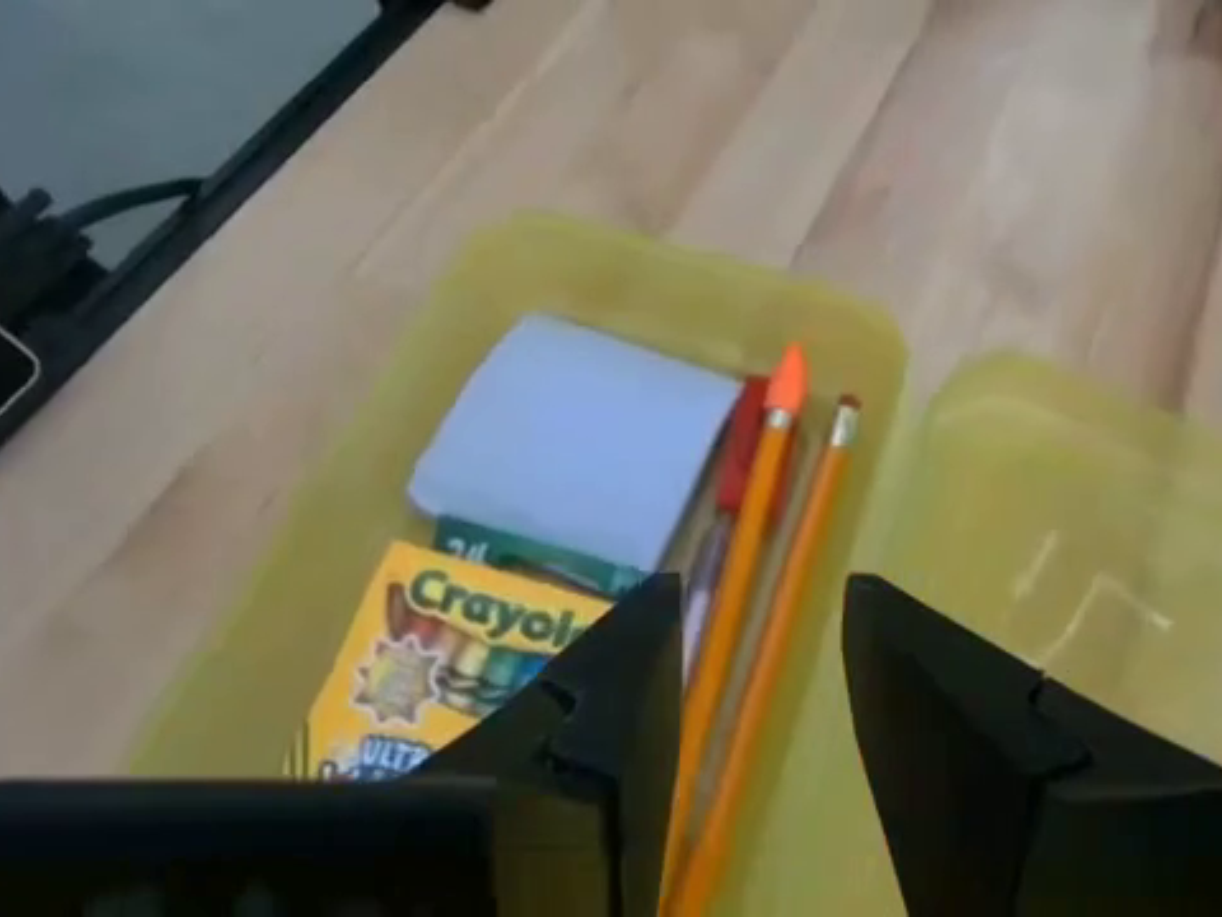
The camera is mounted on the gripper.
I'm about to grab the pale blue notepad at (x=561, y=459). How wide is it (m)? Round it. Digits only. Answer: 0.08
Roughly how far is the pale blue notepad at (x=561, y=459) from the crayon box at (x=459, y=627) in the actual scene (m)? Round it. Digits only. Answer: 0.06
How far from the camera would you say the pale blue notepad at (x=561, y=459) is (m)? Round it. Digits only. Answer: 0.24
